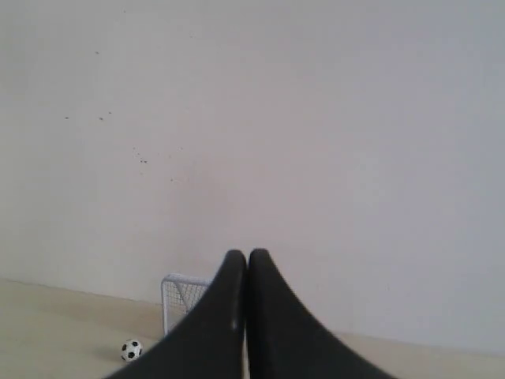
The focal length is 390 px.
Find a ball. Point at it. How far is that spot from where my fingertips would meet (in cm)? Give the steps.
Where the fingertips would meet: pixel (249, 276), depth ≈ 12.0 cm
Ball: pixel (132, 347), depth ≈ 70.5 cm
Ahead = object depth - fingertip depth = 70.5 - 12.0 = 58.5 cm
Right of the fingertips ≈ -21.4 cm
Down from the fingertips ≈ 28.1 cm
Straight-line distance = √(ahead² + right² + down²) = √(58.5² + (-21.4)² + 28.1²) = 68.3 cm
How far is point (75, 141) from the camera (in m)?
0.898
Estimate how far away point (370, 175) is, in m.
0.671
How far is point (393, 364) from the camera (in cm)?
65.1
